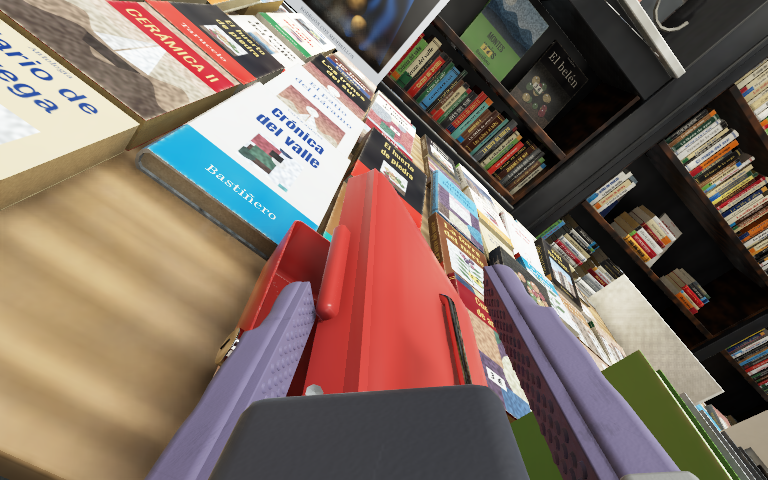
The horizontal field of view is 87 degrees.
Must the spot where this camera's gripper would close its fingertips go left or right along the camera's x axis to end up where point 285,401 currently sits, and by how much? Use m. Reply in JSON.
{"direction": "left", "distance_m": 0.017}

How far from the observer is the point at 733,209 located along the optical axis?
190.0 centimetres

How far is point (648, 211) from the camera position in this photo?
200.4cm

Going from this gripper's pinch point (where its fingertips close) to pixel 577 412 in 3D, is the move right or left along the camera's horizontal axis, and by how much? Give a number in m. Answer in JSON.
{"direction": "right", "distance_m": 0.035}

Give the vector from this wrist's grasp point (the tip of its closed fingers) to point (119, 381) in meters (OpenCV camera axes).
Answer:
(-0.138, 0.049, 0.034)

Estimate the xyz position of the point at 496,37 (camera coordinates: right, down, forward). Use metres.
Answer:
(0.483, -0.869, 1.729)

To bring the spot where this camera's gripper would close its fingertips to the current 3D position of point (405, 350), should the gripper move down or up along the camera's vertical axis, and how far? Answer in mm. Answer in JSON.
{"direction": "down", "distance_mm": 23}

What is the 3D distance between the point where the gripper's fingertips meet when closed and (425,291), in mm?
74

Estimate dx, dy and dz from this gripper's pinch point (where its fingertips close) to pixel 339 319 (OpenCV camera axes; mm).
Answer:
(-23, 10, -7)

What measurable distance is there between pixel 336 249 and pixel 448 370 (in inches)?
3.35

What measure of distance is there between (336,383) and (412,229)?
16.6 centimetres

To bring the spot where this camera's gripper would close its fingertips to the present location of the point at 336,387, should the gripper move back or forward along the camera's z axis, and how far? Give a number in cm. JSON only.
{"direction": "back", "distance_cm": 3.6}

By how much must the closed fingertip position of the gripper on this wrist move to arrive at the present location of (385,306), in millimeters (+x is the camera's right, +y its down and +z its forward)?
(-5, 6, 1)

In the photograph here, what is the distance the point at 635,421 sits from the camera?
8.0cm

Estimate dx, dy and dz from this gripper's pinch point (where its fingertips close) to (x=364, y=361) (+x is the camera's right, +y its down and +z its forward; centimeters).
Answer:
(-1.2, 2.0, -3.0)

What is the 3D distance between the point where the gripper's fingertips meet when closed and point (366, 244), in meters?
0.04

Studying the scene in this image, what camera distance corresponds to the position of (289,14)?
986mm

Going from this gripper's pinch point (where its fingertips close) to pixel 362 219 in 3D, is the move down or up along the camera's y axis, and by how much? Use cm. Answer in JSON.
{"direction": "up", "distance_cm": 3.3}

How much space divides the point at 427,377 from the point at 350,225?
3.74 inches

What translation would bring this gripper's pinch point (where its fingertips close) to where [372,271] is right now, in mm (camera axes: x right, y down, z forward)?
(-11, -7, 17)
